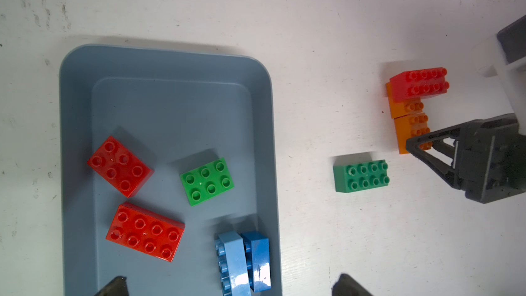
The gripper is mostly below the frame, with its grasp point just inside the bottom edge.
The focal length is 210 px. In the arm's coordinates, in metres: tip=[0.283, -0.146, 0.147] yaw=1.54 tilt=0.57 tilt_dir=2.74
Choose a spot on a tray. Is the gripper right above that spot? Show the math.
Tray: at (163, 64)
Going straight down, the gripper lands at: (205, 224)
Gap right in the picture ~ -0.043 m
Gap up in the picture ~ 0.151 m
Picture right, in the arm's axes = (cos(yaw), sin(yaw)) = (cos(1.54), sin(1.54)) = (0.031, 1.000)
Picture up, in the arm's axes = (-sin(yaw), cos(yaw)) = (-1.000, 0.031)
Move = gap right * picture right + gap up * picture up = -0.043 * (0.031, 1.000) + 0.151 * (-1.000, 0.031) = (-0.152, -0.038) m
New position = tip + move = (0.283, -0.146) + (-0.152, -0.038) = (0.131, -0.184) m
Length of the move = sqrt((-0.152)**2 + (-0.038)**2) = 0.157 m
Lined up (within 0.02 m)? 0.157 >= 0.02, so no
